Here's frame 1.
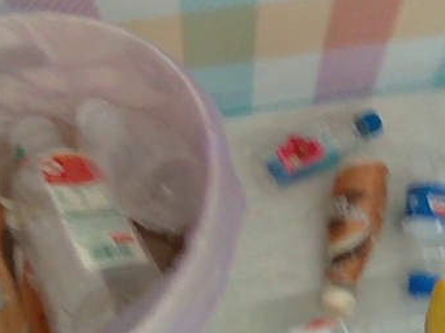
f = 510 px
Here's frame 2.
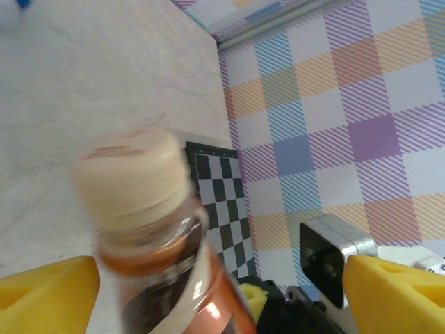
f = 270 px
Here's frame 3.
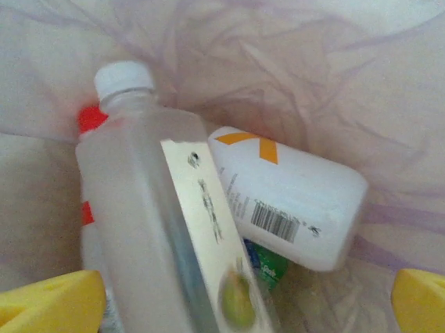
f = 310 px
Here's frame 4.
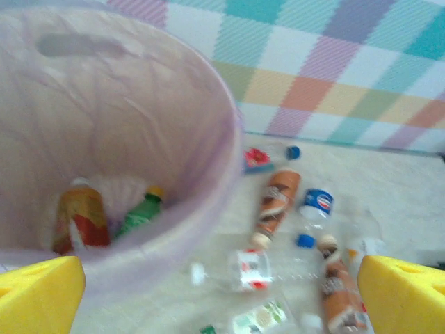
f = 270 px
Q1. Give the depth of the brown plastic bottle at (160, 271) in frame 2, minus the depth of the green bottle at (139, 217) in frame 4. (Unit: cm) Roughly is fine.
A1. -34

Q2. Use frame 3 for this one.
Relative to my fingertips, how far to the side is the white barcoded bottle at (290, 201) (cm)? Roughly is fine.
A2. right by 2

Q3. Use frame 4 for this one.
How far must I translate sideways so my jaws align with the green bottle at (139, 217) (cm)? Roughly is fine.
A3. left by 12

